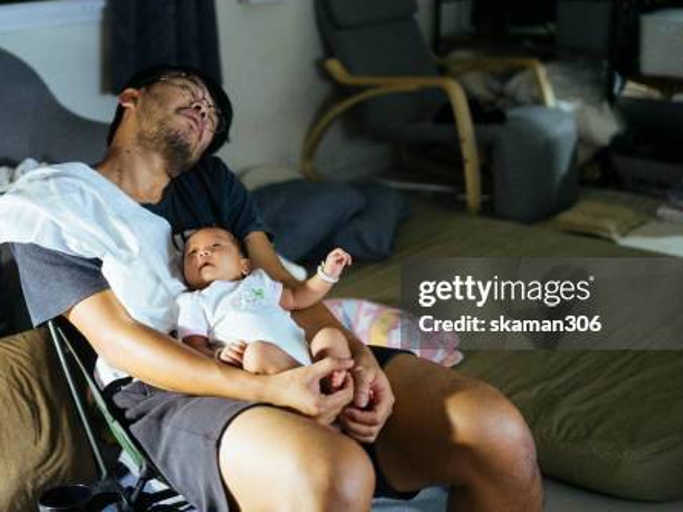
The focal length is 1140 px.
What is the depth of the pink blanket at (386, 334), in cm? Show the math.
Opposite edges: (326, 305), (459, 341)
Physical size: about 33.8 cm
Size in pixels = sqrt((459 - 326)^2 + (341 - 305)^2) = 138 px
Depth = focal length * physical size / size in pixels = 1140 * 33.8 / 138 = 279.2 cm
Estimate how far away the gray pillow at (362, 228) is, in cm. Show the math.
Opposite edges: (315, 257), (406, 197)
Physical size: about 34.8 cm
Size in pixels = sqrt((406 - 315)^2 + (257 - 197)^2) = 109 px
Depth = focal length * physical size / size in pixels = 1140 * 34.8 / 109 = 364.0 cm
